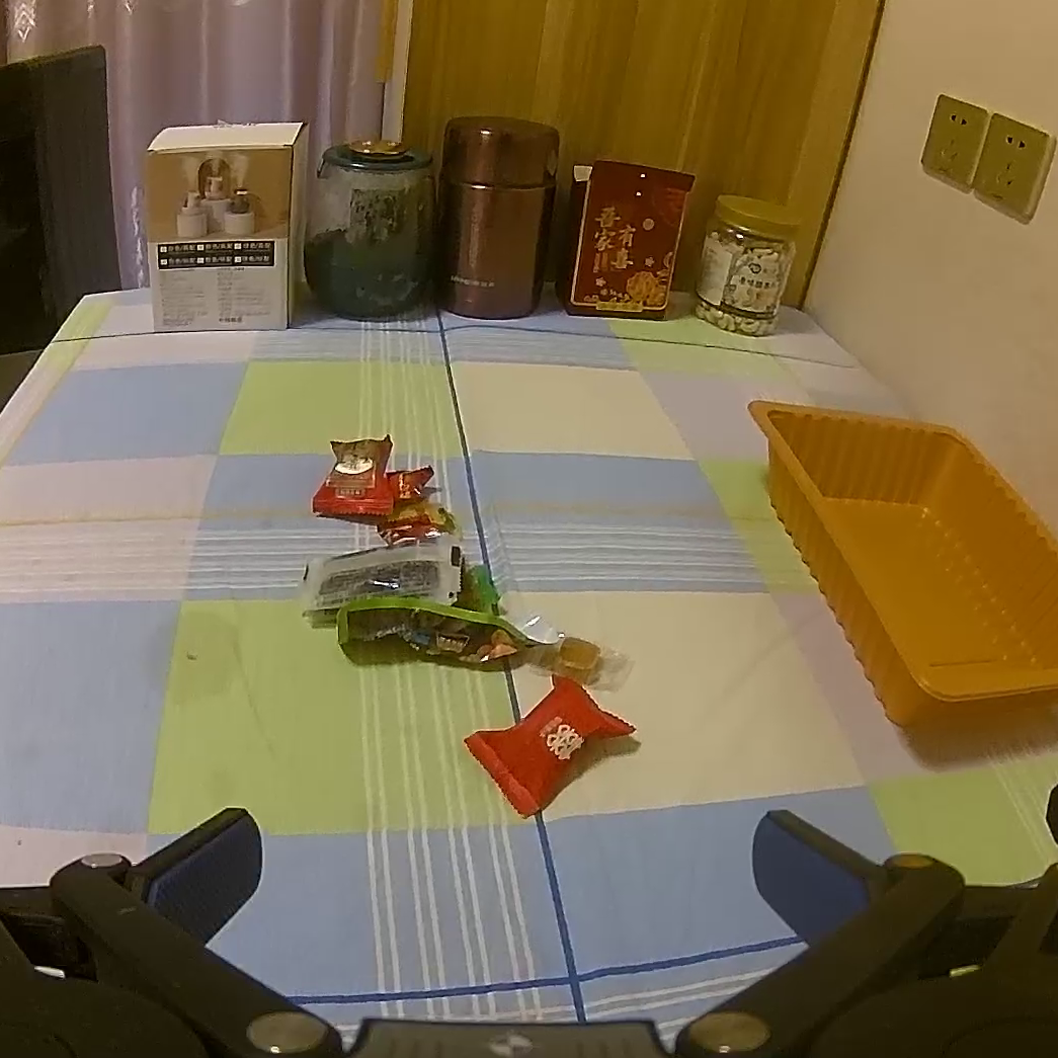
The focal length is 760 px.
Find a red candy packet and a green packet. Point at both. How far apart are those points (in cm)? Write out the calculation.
Red candy packet: pixel (531, 757), depth: about 33.6 cm
Green packet: pixel (435, 629), depth: about 37.6 cm
Difference in the image plane: about 7.4 cm
Depth difference = 37.6 - 33.6 = 4.0 cm
Total distance = sqrt(difference in the image plane^2 + depth difference^2) = sqrt(7.4^2 + 4.0^2) = 8.4 cm
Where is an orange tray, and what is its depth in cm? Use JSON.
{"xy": [959, 601], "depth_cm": 47.5}
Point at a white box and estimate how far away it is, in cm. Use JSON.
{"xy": [222, 185], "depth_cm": 52.9}
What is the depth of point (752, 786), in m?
0.353
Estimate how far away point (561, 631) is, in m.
0.414
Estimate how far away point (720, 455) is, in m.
0.564
